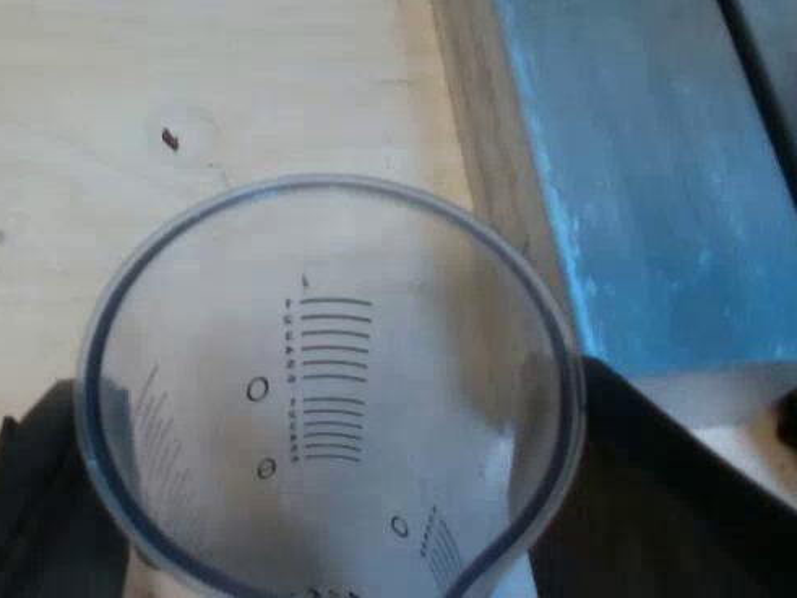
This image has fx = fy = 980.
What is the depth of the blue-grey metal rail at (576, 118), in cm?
22.5
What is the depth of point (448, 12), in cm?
26.7
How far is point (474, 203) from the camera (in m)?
0.255
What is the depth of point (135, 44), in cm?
27.8
